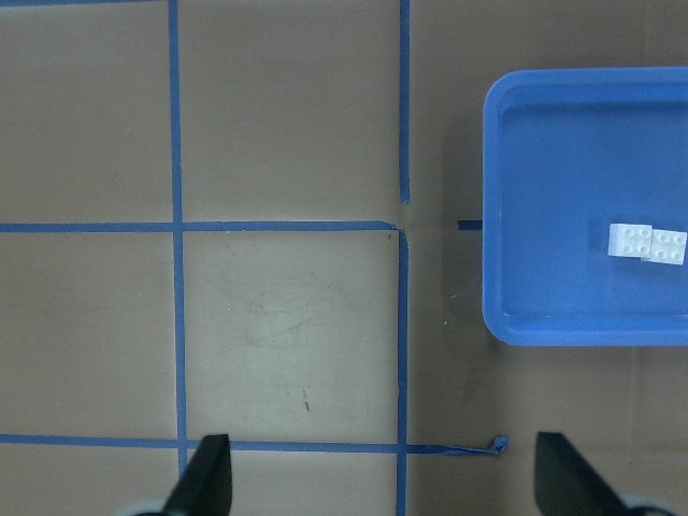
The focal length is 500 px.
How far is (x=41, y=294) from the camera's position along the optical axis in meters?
0.55

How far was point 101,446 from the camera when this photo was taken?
1.831 feet

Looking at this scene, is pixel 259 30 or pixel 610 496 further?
pixel 259 30

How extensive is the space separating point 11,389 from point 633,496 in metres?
0.69

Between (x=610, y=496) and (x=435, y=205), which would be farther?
(x=435, y=205)

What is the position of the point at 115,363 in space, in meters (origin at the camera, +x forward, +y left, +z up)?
(0.552, 0.256, -0.115)

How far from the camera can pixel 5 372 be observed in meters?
0.56

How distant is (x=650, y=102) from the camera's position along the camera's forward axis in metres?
0.50

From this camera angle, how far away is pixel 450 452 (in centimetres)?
53.6

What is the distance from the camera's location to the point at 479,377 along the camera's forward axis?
0.53m

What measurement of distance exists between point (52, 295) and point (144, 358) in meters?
0.12

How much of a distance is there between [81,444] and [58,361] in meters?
0.10

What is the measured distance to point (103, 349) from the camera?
1.809 feet

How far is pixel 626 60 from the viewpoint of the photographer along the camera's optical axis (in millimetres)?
501

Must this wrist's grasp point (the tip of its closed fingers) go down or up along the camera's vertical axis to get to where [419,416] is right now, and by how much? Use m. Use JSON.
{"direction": "down", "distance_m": 0.111}

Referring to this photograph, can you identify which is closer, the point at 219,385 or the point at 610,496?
the point at 610,496

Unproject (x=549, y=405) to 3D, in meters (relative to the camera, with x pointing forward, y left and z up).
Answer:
(0.526, -0.214, -0.154)

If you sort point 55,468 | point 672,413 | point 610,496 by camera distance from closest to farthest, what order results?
1. point 610,496
2. point 672,413
3. point 55,468

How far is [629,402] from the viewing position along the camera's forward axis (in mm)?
521

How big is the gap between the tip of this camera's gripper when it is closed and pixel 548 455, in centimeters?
4.9

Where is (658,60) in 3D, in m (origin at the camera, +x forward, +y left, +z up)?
(0.500, -0.314, 0.201)

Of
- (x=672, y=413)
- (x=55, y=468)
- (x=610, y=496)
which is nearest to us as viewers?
(x=610, y=496)

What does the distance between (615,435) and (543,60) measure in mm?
397

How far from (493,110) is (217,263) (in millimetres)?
323

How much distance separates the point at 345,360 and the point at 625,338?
280mm

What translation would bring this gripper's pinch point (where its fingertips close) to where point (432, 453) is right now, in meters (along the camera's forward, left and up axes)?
(0.377, -0.080, -0.150)

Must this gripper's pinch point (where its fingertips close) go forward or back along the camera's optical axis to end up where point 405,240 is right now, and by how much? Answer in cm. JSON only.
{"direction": "forward", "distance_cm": 36.5}
